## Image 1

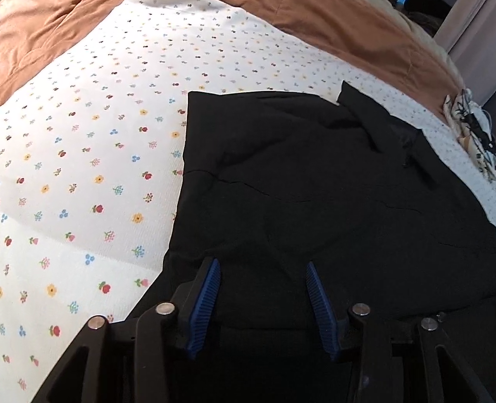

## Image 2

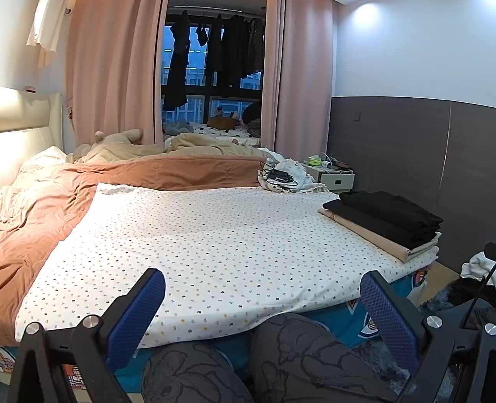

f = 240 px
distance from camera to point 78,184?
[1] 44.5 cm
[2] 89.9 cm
[2]

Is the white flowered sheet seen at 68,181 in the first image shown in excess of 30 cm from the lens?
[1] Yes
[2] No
[2]

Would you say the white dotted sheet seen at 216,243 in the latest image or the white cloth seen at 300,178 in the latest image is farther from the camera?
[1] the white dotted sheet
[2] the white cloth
[2]

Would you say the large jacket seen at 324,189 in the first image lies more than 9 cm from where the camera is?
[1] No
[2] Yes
[2]

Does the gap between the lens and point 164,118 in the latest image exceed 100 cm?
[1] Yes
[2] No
[1]

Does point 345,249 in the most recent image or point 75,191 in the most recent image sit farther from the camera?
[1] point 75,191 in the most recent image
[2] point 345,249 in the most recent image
[1]

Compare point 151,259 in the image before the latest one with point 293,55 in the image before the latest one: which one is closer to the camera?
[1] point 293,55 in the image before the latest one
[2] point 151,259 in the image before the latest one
[2]

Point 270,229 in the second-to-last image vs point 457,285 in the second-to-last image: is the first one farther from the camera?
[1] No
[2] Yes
[1]

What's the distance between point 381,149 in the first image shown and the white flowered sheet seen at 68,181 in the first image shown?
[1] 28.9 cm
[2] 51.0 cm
[1]

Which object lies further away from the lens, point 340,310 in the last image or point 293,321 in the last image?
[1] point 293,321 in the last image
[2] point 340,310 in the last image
[2]

